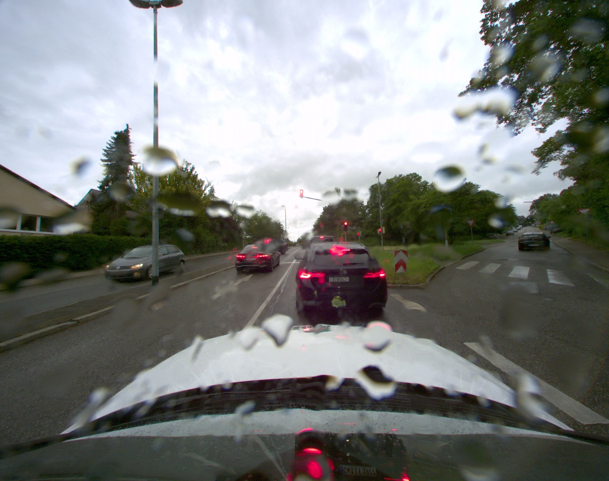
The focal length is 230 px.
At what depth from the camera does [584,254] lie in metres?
13.6

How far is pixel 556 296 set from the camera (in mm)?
5511

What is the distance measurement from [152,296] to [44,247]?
1134 centimetres

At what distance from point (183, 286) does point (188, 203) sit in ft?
72.2

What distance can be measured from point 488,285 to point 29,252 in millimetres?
20510

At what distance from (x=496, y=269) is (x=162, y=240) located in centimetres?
2642

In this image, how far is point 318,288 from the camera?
4256 mm

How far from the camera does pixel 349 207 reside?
62.2 meters

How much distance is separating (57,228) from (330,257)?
27.7 meters

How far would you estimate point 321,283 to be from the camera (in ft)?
14.0

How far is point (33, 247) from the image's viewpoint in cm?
1196

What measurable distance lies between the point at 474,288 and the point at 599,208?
15327 mm

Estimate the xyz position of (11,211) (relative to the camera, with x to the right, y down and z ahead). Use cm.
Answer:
(-2301, -209, 1766)

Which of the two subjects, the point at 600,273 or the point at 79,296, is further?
the point at 600,273

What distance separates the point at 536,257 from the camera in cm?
1334

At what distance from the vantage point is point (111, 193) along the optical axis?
85.8 feet

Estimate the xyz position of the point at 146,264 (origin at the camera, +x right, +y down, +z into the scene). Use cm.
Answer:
(-746, 116, 1050)

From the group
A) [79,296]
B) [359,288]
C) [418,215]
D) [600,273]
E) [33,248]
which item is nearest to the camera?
[359,288]

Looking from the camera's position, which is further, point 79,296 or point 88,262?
point 88,262

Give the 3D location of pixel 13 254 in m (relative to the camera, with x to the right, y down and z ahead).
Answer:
(-14.28, 0.73, 11.02)

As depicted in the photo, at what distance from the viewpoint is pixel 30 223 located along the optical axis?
22.6 metres

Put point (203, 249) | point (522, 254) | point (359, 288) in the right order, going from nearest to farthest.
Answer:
point (359, 288) < point (522, 254) < point (203, 249)

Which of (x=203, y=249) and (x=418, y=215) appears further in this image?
(x=203, y=249)
